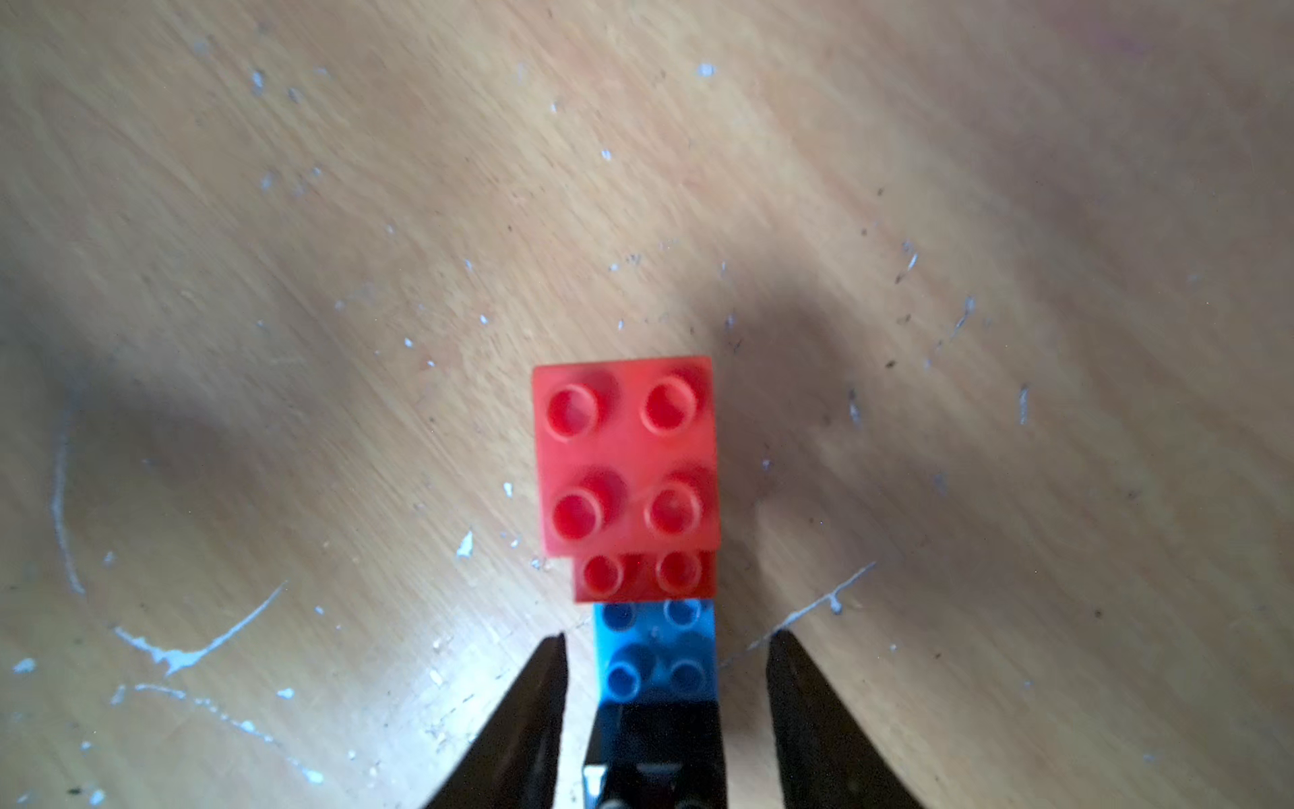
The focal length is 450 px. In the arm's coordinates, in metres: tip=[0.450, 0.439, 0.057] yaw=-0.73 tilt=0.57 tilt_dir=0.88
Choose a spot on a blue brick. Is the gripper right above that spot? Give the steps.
Blue brick: at (658, 664)
Spot straight below the gripper: (655, 659)
Offset right in the picture ~ 0.001 m
Offset up in the picture ~ -0.001 m
Picture right, in the arm's axes = (cos(yaw), sin(yaw)) = (cos(-0.73), sin(-0.73)) = (0.745, -0.667)
Picture up, in the arm's axes = (-sin(yaw), cos(yaw)) = (0.667, 0.745)
Move = offset right * picture right + offset up * picture up = 0.001 * (0.745, -0.667) + (-0.001) * (0.667, 0.745) = (0.000, -0.001) m
Goal = tip + move = (0.450, 0.439) + (0.000, -0.001) = (0.450, 0.438) m
Length of the move = sqrt(0.000**2 + (-0.001)**2) = 0.001 m
Lined up (within 0.02 m)? 0.001 < 0.02, so yes
